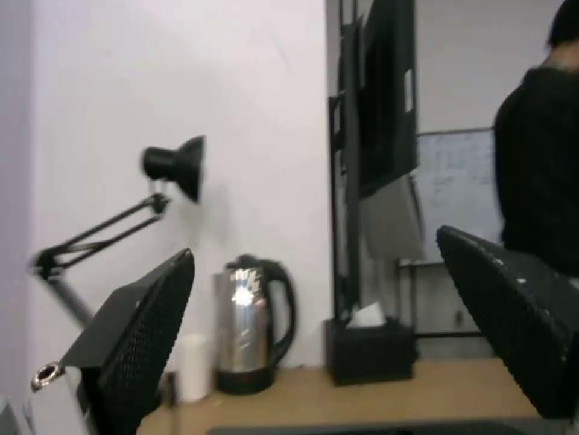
How far is the point at <414, 393> located from the point at <254, 382> (cm)? Digits only. -> 34.9
dist the point at <298, 306> to the point at <289, 312> (cm)? Digits only. -> 6.7
What is the distance between the camera and the point at <297, 341> (cm)? Digits only. -> 80.3
How far off is the point at <333, 390> from whoever took this picture (cm)? Digits only. -> 66.1
Tell me which of the point at <298, 306> and the point at <414, 393> is more distant from the lens. -> point at <298, 306>
